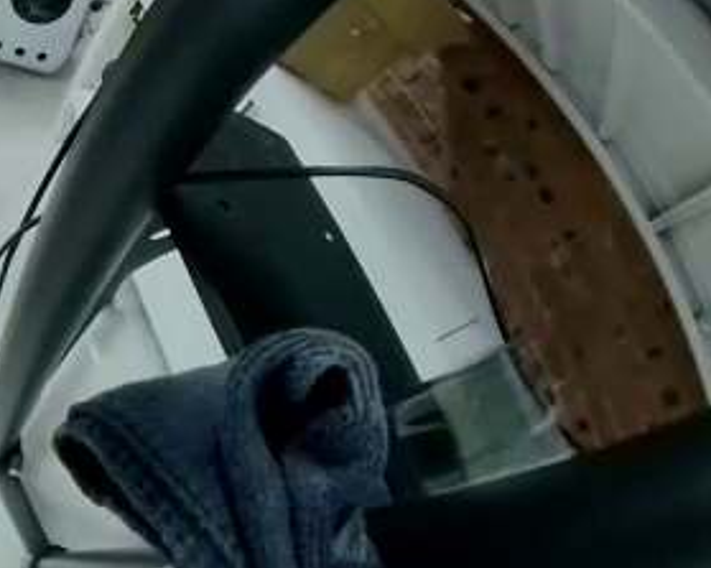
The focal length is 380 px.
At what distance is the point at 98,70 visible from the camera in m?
0.82

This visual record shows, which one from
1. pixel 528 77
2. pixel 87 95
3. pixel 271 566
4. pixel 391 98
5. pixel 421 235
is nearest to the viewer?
pixel 271 566

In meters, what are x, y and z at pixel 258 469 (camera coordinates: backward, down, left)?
(-0.069, 0.037, 0.019)

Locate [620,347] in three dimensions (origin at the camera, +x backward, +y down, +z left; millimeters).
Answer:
(-894, 128, -663)

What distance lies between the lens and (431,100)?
1103 mm

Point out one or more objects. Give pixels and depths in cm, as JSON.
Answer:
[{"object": "cloth", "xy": [258, 497], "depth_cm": 6.6}]

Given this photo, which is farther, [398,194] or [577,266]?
[577,266]

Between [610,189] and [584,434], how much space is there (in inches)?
23.97

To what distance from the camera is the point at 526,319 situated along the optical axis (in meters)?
1.00

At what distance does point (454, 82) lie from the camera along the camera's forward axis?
107.1 cm

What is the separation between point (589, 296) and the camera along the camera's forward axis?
931 mm

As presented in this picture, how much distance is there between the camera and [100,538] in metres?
0.45

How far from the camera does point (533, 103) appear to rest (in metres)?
0.98

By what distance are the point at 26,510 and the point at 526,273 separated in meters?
1.17

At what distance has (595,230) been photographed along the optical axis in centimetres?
92.7

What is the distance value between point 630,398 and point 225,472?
1.11 m

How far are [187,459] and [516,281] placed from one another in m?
1.04
